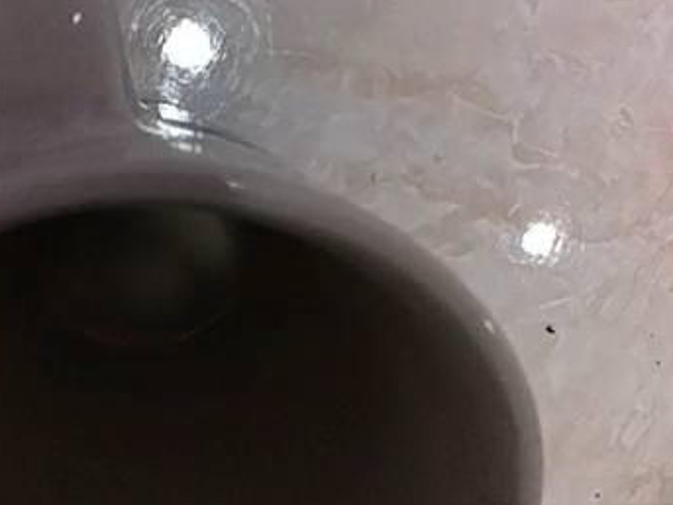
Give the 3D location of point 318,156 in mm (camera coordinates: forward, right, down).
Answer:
(207, -5, -29)

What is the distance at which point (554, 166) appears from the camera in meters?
0.233

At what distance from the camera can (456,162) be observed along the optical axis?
221mm

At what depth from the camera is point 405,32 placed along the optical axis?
0.204m

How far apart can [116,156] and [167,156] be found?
0.015 m

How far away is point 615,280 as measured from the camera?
0.256m

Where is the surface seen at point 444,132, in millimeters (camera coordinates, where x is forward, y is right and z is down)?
(217, 34, -38)

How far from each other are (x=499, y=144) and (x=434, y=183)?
0.027 meters

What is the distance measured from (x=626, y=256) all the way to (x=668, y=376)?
0.069 meters

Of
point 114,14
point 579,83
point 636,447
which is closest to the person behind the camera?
point 114,14

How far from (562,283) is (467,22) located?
10.2 centimetres

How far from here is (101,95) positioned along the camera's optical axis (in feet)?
0.599

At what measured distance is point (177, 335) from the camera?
205 mm

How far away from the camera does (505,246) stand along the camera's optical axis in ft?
0.773

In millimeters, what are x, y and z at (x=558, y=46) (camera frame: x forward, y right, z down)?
(221, 76, -69)

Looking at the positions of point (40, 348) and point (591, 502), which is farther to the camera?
point (591, 502)

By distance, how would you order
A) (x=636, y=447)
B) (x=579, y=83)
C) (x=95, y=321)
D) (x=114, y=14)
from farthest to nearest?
(x=636, y=447)
(x=579, y=83)
(x=95, y=321)
(x=114, y=14)

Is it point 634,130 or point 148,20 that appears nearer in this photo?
point 148,20

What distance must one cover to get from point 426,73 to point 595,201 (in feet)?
0.274

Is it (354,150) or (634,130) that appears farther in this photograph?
(634,130)

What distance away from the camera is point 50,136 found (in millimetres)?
181

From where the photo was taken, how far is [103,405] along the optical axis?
183 millimetres

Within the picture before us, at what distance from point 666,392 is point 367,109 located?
7.54 inches
